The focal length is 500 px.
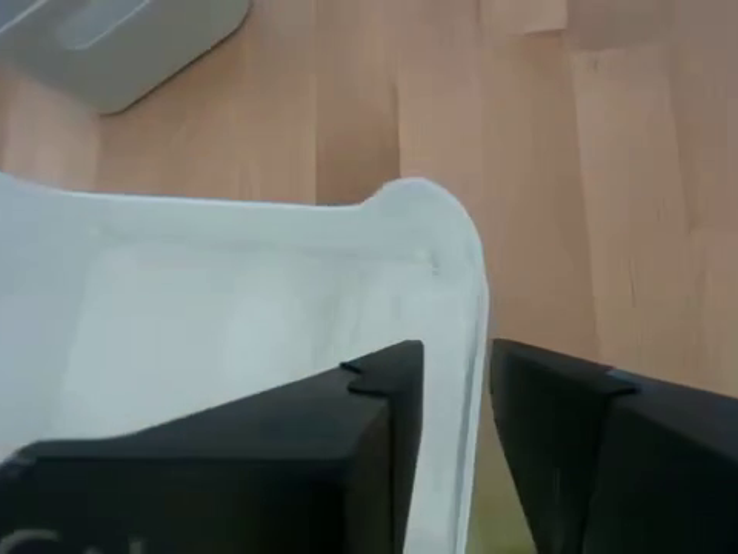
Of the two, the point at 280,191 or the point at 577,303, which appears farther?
the point at 280,191

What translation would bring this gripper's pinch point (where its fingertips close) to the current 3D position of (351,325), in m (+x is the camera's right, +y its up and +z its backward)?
(-0.027, -0.002, -0.121)

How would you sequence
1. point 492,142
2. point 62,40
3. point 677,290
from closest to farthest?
point 677,290, point 492,142, point 62,40

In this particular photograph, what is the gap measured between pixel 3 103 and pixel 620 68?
330 mm

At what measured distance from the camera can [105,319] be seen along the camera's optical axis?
0.851 feet

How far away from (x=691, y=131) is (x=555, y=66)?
0.067 metres

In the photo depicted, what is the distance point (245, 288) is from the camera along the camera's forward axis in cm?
24.6

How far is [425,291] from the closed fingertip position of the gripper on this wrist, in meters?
0.113

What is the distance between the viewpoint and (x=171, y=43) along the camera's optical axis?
10.99 inches

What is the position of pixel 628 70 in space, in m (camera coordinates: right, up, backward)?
(0.119, 0.095, -0.218)

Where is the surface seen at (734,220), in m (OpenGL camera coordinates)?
(0.155, 0.024, -0.197)

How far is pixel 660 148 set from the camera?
20.9 centimetres

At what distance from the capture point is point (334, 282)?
235 mm

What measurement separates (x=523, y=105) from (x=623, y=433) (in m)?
0.201

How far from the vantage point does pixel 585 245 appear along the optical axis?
8.28 inches

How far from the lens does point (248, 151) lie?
0.844 feet

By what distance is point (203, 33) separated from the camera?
0.277m

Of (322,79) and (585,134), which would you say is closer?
(585,134)

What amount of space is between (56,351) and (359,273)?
0.153 meters

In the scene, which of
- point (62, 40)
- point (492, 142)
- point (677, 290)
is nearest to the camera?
point (677, 290)

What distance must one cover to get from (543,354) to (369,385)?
3.8 centimetres

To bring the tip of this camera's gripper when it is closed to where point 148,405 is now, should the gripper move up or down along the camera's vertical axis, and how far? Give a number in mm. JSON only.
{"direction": "down", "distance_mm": 42}

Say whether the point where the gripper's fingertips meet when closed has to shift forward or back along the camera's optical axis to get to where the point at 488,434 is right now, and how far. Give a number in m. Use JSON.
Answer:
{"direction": "forward", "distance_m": 0.102}

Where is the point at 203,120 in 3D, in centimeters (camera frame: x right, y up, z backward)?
(-8.5, 8.1, -26.7)

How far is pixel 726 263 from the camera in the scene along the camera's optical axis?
0.195m

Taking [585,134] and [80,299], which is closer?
[585,134]

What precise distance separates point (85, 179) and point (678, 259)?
0.296m
